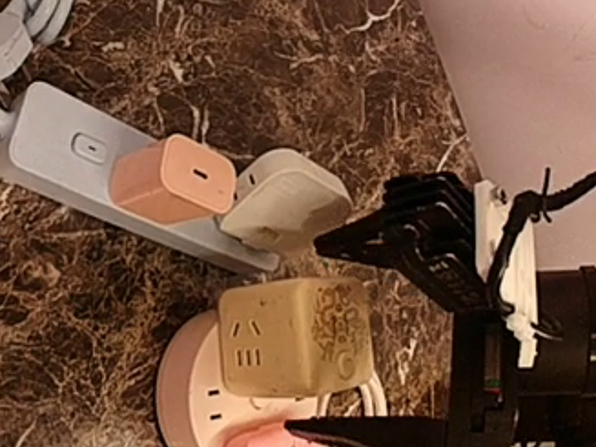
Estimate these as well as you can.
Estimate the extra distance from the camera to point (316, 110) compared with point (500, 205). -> 258 mm
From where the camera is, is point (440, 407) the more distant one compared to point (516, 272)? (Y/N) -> Y
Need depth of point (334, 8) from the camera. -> 518 mm
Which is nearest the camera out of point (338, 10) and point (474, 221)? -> point (474, 221)
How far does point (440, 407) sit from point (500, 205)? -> 376 mm
